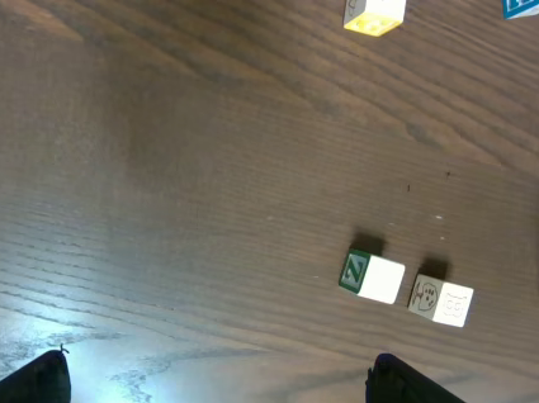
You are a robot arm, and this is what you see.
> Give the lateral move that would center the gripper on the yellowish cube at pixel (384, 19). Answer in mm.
From here, 111 mm to the right.
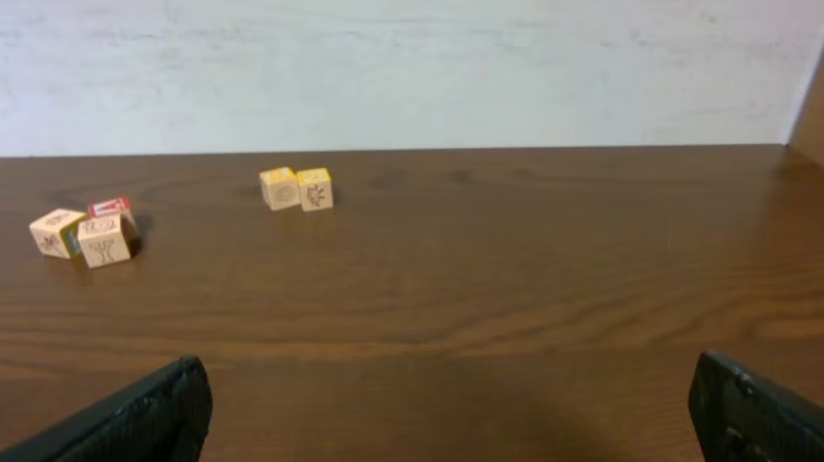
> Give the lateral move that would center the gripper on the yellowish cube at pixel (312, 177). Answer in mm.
From here, 123 mm to the left.
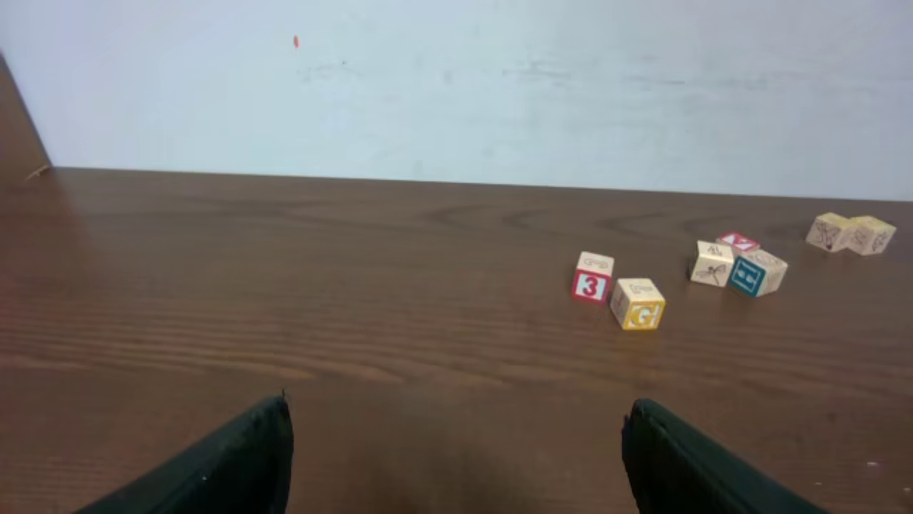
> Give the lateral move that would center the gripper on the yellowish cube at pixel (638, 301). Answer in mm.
From here, 139 mm to the right.
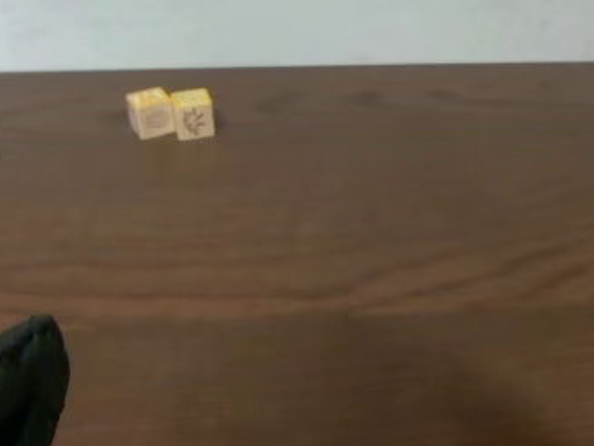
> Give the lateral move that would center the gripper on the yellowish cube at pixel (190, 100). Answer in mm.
From here, 123 mm to the left.
